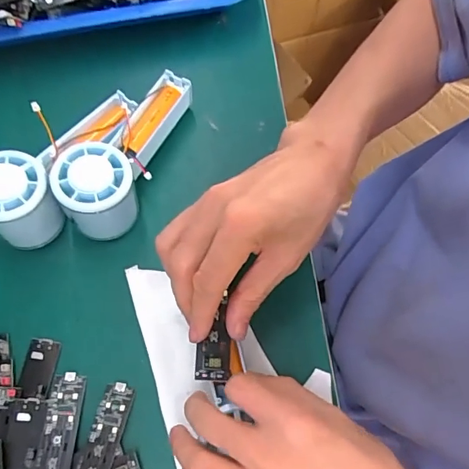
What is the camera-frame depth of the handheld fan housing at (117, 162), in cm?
36.4
